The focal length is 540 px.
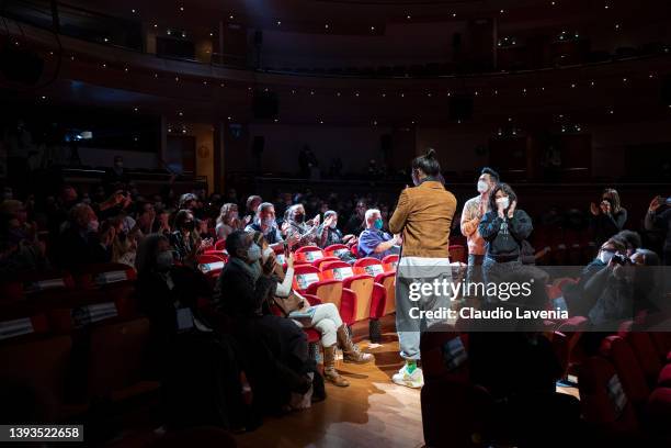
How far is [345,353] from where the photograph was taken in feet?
13.9

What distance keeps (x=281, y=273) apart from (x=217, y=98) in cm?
1113

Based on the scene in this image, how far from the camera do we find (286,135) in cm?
1711

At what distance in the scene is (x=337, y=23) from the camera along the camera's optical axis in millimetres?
14875

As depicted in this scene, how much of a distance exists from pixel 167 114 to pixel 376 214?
11580mm

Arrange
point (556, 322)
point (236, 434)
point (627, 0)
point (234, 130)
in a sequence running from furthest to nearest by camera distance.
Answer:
point (234, 130) > point (627, 0) > point (556, 322) > point (236, 434)

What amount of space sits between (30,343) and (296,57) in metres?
15.3

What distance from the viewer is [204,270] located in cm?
460

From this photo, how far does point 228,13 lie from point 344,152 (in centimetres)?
558

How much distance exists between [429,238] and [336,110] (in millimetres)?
12188

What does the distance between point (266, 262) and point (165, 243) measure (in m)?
0.68

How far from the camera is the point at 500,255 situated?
3881 millimetres

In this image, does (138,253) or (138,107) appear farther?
(138,107)

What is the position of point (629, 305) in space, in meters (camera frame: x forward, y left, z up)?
(3.30, -1.82, -0.50)

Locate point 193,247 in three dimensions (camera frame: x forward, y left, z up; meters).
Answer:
(5.06, 1.34, -0.22)

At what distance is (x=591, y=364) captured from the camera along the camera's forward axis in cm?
216

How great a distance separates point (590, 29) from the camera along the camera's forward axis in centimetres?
1470

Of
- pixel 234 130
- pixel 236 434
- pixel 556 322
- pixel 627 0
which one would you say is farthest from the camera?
pixel 234 130

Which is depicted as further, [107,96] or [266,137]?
[266,137]

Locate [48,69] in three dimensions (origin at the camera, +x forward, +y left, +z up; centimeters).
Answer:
(1084, 581, 312)

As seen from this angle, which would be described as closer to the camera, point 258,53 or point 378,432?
point 378,432

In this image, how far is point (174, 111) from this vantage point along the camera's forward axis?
14711mm

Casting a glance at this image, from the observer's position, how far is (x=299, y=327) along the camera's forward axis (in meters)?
3.43
